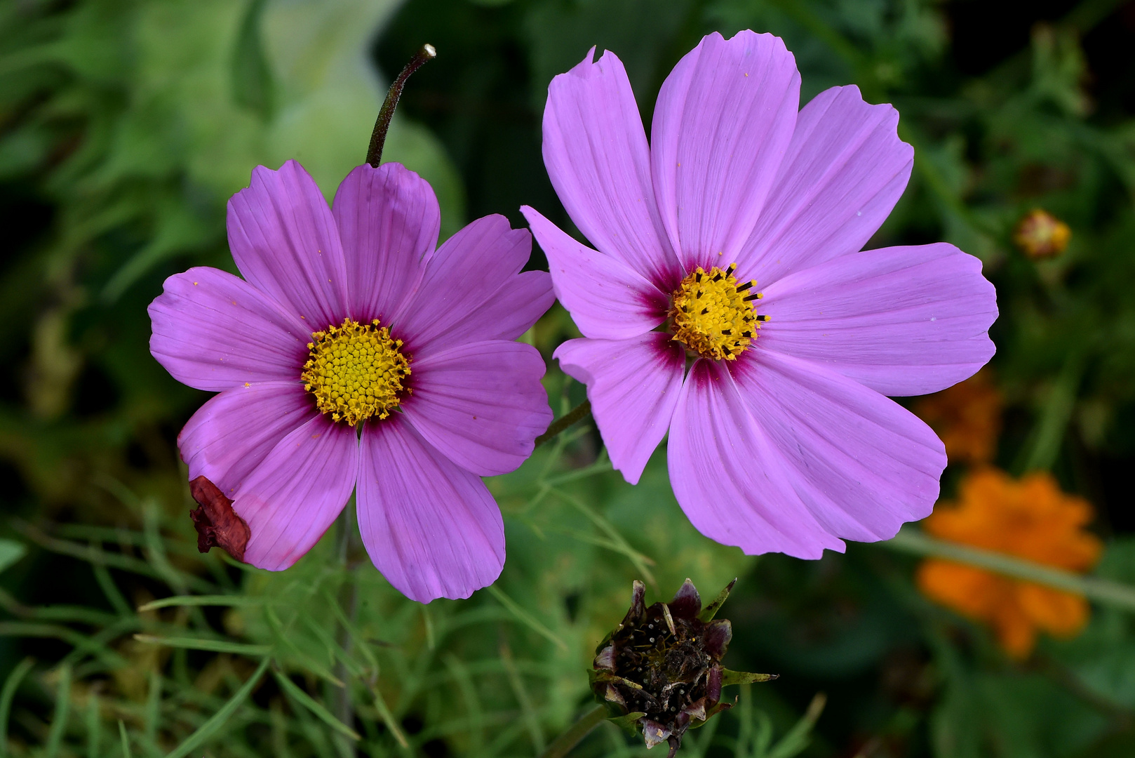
I need the length of the pink petal seen at <721, 142>. -> About 0.035 m, I think.
narrower than 0.057 m, the orange flower seen at <1022, 537>? (Y/N) -> Y
How long is the pink cosmos flower seen at <750, 340>? -> I'd say 0.079 m.
How wide should I open the fingers to get around the yellow disc floret seen at <356, 370>? -> Approximately 0.015 m.
Between the orange flower seen at <1022, 537> and the yellow disc floret seen at <356, 370>, what's the distance? -> Just about 0.208 m.
